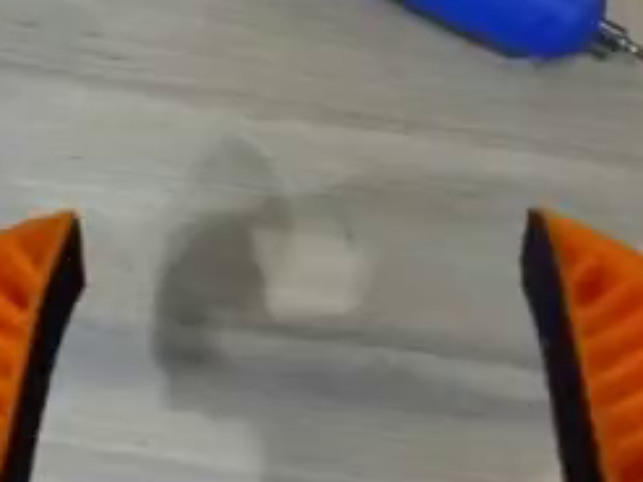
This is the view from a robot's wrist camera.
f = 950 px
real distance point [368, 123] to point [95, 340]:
0.144 m.
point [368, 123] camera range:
0.396 m.
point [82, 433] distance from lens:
0.391 m.
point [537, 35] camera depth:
0.365 m.
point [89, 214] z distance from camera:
0.389 m.
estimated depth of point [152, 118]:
0.390 m.
